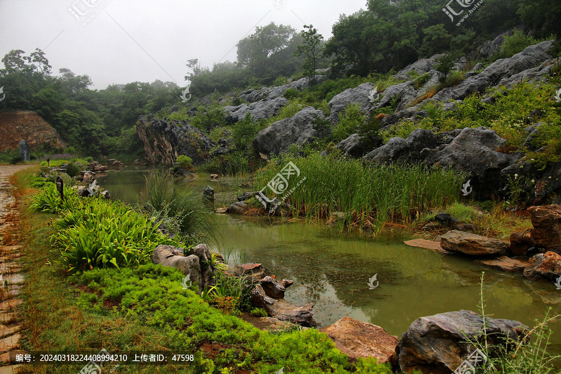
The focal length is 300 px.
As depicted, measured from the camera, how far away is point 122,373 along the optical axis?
203cm

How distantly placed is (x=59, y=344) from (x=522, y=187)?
28.8 feet

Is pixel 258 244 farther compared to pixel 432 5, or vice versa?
pixel 432 5

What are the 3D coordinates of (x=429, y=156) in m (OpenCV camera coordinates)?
(4.66, -0.94, 9.37)

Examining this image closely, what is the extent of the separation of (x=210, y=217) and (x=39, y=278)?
322 cm

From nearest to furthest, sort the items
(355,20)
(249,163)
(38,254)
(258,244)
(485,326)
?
(485,326) → (38,254) → (258,244) → (249,163) → (355,20)

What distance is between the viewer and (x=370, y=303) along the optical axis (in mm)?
3965

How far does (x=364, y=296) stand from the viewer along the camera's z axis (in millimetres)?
4156

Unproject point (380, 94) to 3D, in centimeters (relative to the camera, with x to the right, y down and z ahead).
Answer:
(643, -595, 1928)

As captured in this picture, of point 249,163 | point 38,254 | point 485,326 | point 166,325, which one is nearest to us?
point 485,326

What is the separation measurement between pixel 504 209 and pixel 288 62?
145 ft

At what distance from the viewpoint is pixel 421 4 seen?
30.9 m

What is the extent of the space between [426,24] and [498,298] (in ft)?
109

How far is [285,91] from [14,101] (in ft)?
86.4

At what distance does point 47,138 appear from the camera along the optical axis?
29.9m

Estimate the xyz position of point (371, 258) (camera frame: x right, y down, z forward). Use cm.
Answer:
(171, 135, 566)

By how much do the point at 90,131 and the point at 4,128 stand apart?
28.2ft

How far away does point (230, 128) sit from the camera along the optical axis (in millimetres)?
26062

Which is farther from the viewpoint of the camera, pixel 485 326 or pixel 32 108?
pixel 32 108

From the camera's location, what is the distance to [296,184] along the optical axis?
29.0 feet

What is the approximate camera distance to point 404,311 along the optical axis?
3713mm

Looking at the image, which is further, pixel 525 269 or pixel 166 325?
pixel 525 269

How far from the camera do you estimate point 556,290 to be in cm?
415
